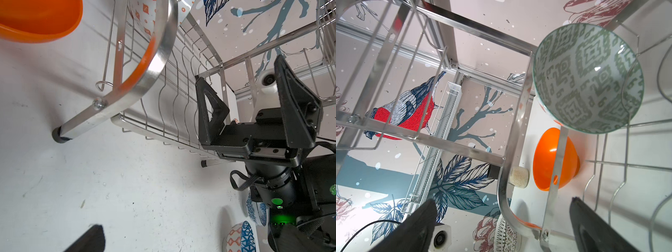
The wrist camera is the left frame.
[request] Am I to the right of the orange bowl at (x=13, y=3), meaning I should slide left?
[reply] yes
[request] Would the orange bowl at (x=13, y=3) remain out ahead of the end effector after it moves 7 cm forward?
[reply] yes
